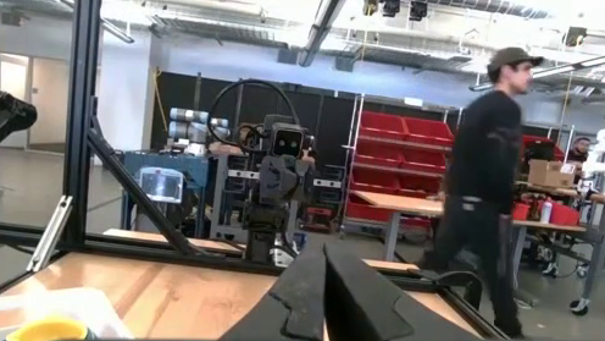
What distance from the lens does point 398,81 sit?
5088 mm

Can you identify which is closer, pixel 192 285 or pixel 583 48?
pixel 192 285

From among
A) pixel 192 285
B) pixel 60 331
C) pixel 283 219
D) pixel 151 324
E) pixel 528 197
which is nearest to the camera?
pixel 60 331

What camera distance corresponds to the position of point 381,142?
4.31 meters

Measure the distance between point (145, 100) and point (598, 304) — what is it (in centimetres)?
509.2

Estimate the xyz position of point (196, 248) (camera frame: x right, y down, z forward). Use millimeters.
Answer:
(-212, 156, 771)

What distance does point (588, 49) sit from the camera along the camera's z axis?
4.48 meters

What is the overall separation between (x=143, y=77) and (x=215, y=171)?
8.781ft

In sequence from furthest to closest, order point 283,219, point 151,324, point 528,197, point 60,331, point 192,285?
point 528,197, point 283,219, point 192,285, point 151,324, point 60,331

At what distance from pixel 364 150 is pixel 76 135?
3771 mm

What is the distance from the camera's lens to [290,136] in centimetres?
62.8

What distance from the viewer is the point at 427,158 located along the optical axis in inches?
169.49

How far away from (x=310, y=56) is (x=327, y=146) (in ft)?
4.15

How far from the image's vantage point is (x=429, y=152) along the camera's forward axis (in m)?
4.31

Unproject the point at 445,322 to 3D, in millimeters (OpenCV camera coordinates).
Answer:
(23, 24, 63)

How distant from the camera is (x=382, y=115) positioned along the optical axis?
14.351ft

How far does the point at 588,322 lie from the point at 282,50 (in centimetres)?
416.6

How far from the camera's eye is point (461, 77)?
510.2cm

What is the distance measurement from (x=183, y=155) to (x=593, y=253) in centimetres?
336.8

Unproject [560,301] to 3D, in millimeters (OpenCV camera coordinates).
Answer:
(2209, 1124, 3431)

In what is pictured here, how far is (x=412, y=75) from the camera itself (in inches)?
200.73

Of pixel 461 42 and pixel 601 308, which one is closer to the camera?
pixel 601 308
